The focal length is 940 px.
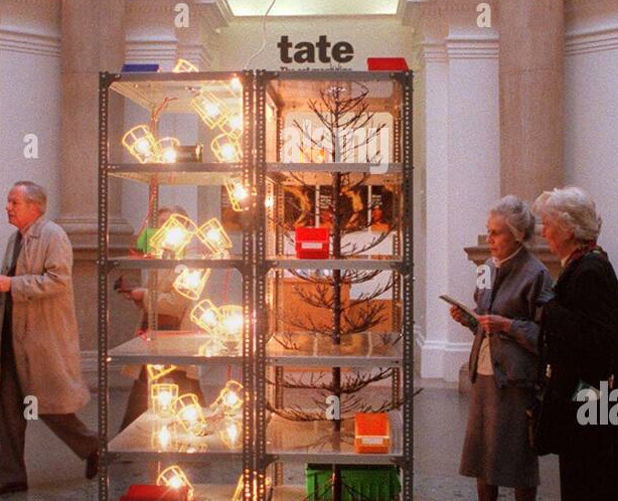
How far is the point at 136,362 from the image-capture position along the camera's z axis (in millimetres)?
4129

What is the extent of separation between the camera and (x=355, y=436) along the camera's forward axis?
420 cm

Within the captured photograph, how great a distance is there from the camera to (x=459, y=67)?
31.3ft

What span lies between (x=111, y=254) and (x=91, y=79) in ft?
5.67

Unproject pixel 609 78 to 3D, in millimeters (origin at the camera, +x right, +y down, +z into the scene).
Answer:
(2917, -1666, 8949)

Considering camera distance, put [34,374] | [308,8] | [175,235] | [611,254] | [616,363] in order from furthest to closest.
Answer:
1. [308,8]
2. [611,254]
3. [34,374]
4. [175,235]
5. [616,363]

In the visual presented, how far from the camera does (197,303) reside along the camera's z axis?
16.3 ft

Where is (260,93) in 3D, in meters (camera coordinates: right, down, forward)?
(-0.21, -0.68, 4.01)

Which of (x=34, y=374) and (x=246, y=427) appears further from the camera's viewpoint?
(x=34, y=374)

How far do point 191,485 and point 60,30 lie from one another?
6.09 meters

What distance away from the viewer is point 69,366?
18.3 feet

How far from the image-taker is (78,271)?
9.22 m

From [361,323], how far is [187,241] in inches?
41.4

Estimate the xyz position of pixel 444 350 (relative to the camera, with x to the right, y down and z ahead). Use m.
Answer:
(1.39, 1.02, 9.67)

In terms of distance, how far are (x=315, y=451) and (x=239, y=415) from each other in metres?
0.51

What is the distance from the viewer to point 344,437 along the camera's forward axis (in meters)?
4.39

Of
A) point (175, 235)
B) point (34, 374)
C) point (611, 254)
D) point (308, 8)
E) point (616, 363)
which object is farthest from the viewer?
point (308, 8)

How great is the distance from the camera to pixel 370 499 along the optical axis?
15.3ft

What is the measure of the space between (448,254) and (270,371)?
12.2 feet

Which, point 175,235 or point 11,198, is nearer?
point 175,235

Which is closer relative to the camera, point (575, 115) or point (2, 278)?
point (2, 278)

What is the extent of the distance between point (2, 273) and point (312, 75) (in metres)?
2.57

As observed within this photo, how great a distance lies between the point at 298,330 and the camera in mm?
5117
